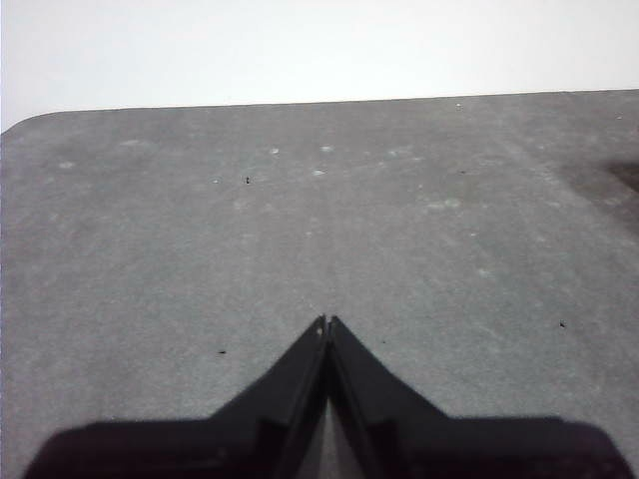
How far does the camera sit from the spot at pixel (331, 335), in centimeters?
Roughly 11.7 cm
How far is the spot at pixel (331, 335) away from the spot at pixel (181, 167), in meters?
Roughly 0.433 m
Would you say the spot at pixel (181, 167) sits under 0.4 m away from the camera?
No
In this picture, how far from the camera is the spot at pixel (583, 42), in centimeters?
Roughly 69.4 cm
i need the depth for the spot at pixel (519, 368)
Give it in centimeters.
Roughly 26.2 cm
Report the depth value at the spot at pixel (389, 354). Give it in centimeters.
Roughly 27.2 cm
